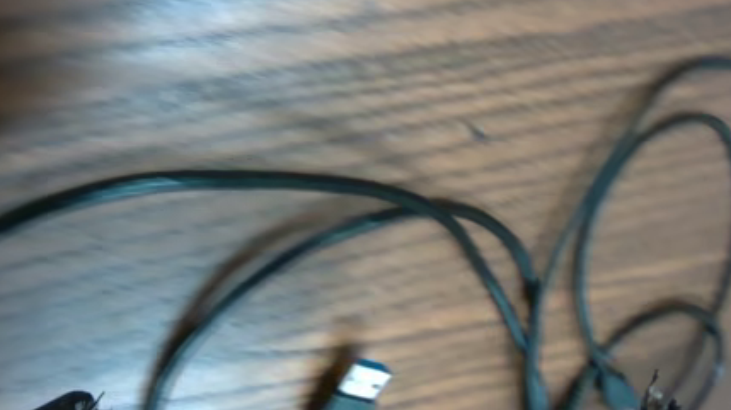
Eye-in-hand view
Quick sanity check: pixel (578, 383) more than 100 mm out from the camera? -> Yes.
Nearer to camera: pixel (82, 68), or pixel (79, 358)? -> Pixel (82, 68).
how much farther is pixel (86, 361) compared to pixel (53, 125)
(Unit: mm) Roughly is fine. -> About 22 mm.
camera to pixel (201, 67) distance pls
(Unit: mm) Roughly is fine. -> About 137 mm.
If you stretched a string from pixel (53, 125) straight to pixel (578, 383), how long would it be (mm)? Roughly is fine. -> About 238 mm.
Camera-to-pixel (135, 162) range (mm)? Roughly is fine. -> About 138 mm.
Pixel (79, 358) is how far from pixel (135, 162) (mm)? Roughly is fine. -> About 57 mm.
